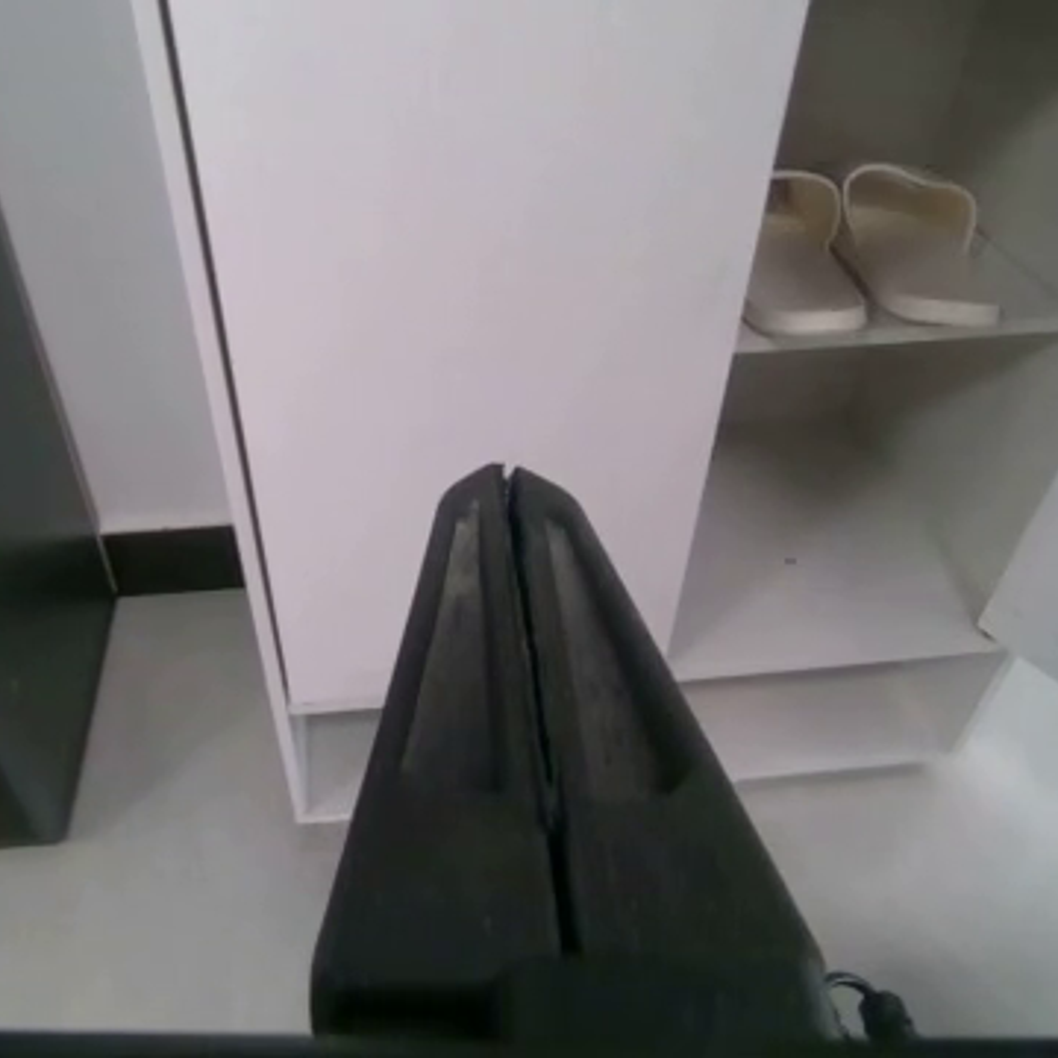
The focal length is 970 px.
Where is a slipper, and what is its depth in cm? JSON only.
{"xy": [906, 236], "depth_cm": 60.2}
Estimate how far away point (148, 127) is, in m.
0.624
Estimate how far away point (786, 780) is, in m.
0.743
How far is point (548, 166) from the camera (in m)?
0.394
